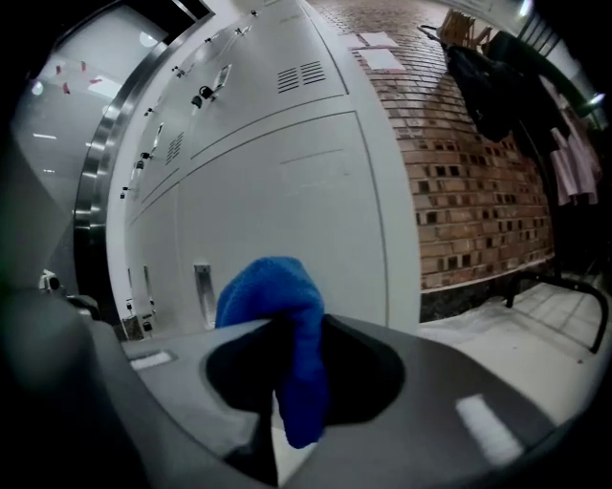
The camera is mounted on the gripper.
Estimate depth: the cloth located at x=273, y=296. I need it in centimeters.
~8.5 cm

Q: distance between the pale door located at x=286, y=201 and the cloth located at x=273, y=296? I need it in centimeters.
~9.3 cm

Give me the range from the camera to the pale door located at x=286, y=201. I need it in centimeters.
~13.9 cm

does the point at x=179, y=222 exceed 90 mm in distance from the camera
yes

